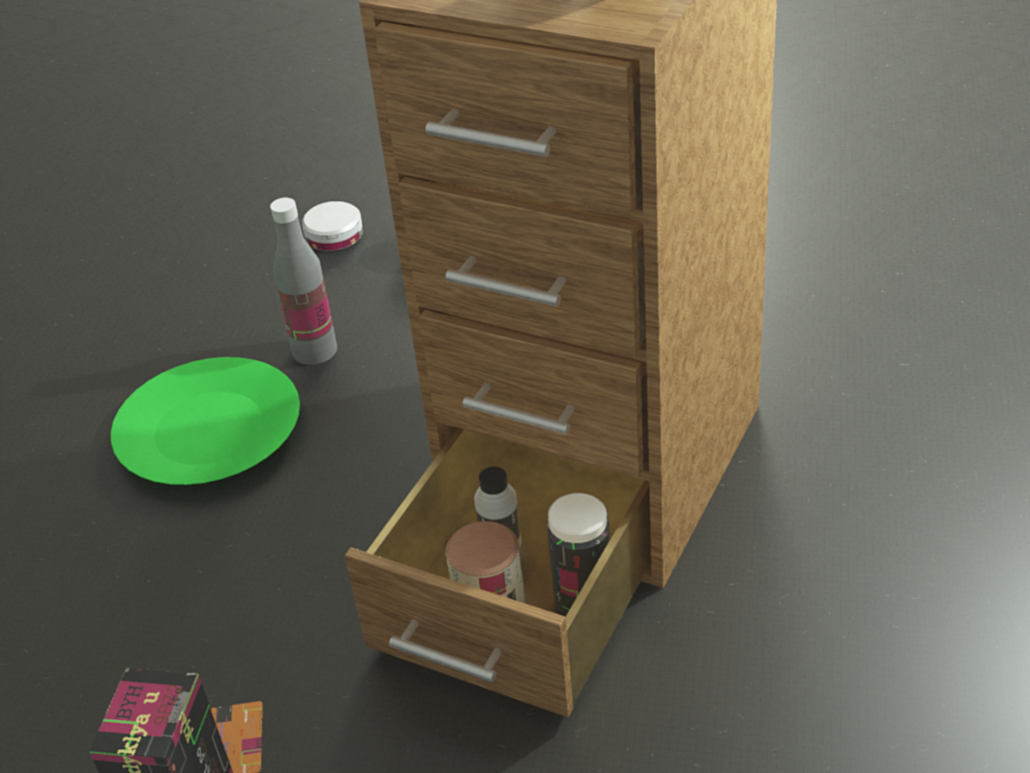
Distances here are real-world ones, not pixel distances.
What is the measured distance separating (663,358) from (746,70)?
28.9cm

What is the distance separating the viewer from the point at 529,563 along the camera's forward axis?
5.153 feet

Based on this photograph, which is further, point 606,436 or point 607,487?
point 607,487

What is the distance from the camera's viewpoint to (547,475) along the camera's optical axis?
1.67 m

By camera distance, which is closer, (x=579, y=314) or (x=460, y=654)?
(x=579, y=314)

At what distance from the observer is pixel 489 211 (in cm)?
130.4

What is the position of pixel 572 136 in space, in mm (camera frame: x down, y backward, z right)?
(-211, -1208, 49)

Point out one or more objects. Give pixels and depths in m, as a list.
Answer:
- can [332, 226]: 2.068 m
- jar [574, 544]: 1.427 m

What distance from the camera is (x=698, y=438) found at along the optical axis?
153.5 centimetres

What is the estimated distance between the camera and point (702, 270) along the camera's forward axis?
139.9 centimetres

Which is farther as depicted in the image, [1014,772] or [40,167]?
[40,167]

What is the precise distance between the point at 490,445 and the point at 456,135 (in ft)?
1.71

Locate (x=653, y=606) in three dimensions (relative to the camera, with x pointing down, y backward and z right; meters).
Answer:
(0.235, -1.532, 0.148)

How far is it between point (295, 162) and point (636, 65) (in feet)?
3.18

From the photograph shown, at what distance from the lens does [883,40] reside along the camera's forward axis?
2426 mm

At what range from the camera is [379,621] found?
146.0 cm

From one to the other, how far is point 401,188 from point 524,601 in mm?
457

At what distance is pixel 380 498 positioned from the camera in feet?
5.54
